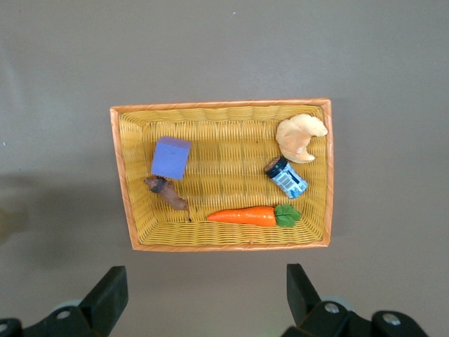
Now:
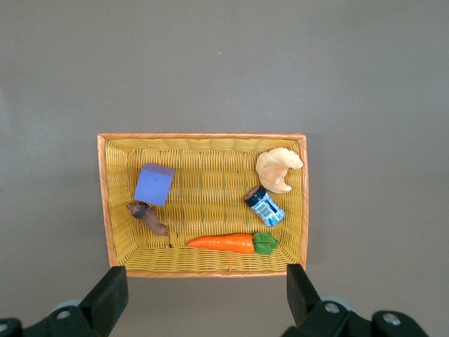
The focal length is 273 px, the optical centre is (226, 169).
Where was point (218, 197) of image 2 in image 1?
[237, 169]
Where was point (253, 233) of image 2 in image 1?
[274, 205]
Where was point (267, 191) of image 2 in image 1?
[289, 161]
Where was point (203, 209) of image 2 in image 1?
[221, 182]
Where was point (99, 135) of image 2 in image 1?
[112, 108]
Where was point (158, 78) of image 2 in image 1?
[170, 44]
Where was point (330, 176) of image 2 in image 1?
[356, 144]
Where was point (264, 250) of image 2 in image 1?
[286, 223]
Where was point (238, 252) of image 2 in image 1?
[259, 225]
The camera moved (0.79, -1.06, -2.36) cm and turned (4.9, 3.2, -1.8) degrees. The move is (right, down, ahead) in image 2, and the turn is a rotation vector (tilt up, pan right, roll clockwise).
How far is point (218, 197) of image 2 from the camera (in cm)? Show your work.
In image 1: (237, 169)
Lens distortion: small
With the camera's turn undone = (237, 169) rotated by (-4.9, -3.2, 1.8) degrees = (221, 193)
Shift in y = 193 - 197 = -4 px, too small to triangulate
Depth ~ 58.5 cm
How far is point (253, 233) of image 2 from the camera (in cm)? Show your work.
In image 1: (274, 205)
Lens distortion: small
With the camera's turn undone = (274, 205) rotated by (-4.9, -3.2, 1.8) degrees = (257, 230)
Shift in x = 257 - 253 = 4 px, too small to triangulate
Depth ~ 59.1 cm
